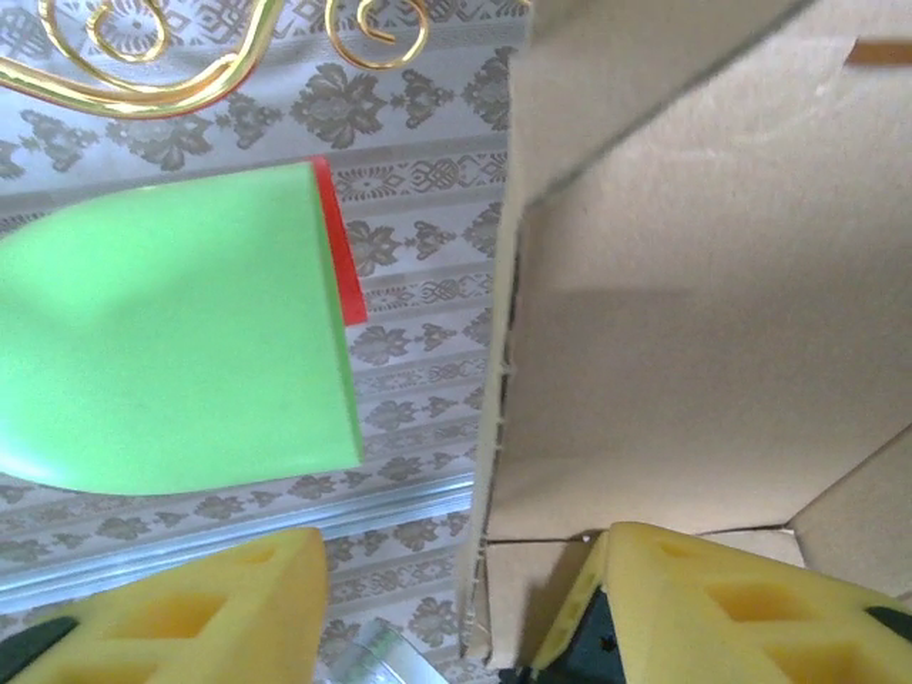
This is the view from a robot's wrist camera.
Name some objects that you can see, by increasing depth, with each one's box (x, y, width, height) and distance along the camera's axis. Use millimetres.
- green plastic object: [0, 164, 361, 330], 113 mm
- gold metal rack: [0, 0, 430, 120], 190 mm

